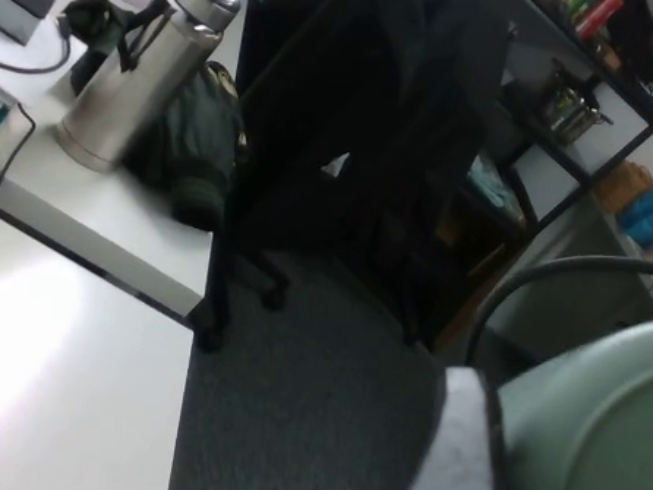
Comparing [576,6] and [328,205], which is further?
[576,6]

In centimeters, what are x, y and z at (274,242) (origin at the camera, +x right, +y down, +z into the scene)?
(-10.4, -0.6, 177.4)

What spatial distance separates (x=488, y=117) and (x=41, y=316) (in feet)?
3.662

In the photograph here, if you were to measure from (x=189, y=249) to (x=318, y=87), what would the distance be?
804 millimetres

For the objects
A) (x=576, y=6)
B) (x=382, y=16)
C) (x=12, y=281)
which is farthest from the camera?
(x=576, y=6)

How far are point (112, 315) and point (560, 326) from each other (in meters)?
2.117

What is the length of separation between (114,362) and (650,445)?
0.612m

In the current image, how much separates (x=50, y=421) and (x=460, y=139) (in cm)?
117.6

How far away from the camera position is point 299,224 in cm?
173.3

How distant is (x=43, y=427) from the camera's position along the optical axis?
583 millimetres

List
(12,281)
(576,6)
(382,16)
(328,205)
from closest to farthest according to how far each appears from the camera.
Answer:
(12,281), (382,16), (328,205), (576,6)

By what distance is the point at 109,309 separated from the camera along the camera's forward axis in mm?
716

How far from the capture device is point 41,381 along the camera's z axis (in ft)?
2.010

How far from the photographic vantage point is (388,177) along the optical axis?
5.476 ft

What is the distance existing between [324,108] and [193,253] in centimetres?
81.5

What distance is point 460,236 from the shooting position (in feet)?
8.623

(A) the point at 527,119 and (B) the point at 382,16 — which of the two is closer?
(B) the point at 382,16

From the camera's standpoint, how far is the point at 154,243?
81.3cm

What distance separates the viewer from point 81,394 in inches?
24.72

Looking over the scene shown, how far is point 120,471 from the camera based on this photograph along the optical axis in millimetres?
600

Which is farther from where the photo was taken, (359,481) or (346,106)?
(359,481)

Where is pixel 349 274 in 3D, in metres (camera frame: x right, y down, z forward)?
(0.067, 0.087, 2.623)

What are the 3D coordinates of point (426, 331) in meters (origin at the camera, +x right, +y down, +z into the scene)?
(0.305, 0.264, 2.685)
